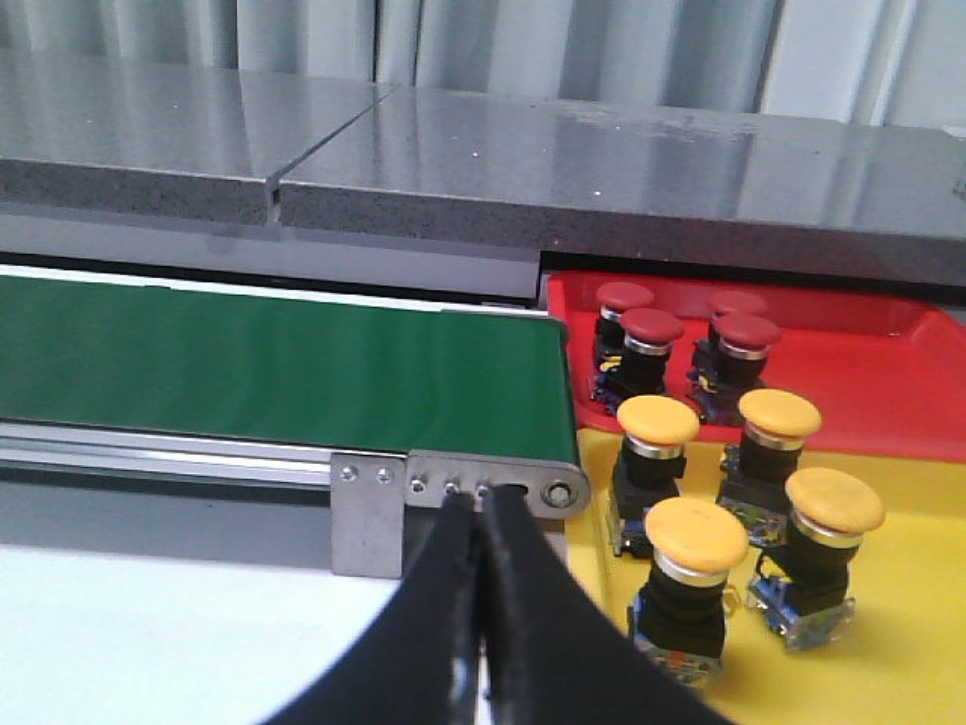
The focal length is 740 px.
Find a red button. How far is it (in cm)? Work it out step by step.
Position in the image: (652, 325)
Endpoints: (620, 321), (683, 331)
Apparent span = √((683 − 620)² + (331 − 321)²) = 64 px
True span ≈ 3.6 cm
Distance = focal length × true span ÷ apparent span = 740 × 3.6 ÷ 64 = 41.6 cm
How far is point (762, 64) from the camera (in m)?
1.174
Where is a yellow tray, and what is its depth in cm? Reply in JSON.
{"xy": [894, 671], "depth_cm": 32.0}
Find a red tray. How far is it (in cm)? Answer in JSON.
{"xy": [880, 361], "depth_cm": 58.8}
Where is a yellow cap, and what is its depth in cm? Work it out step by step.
Position in the image: (655, 419)
Endpoints: (618, 420), (698, 420)
Apparent span = 698 − 618 = 80 px
True span ≈ 3.7 cm
Distance = focal length × true span ÷ apparent span = 740 × 3.7 ÷ 80 = 34.2 cm
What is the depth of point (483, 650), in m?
0.090
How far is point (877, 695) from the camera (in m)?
0.309
